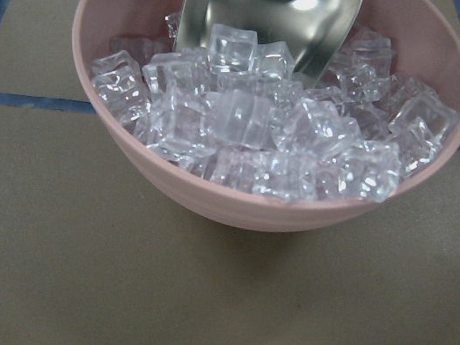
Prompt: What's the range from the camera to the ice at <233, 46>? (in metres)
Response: Maybe 0.239 metres.

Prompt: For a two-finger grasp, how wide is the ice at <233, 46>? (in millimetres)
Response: It measures about 27 millimetres.

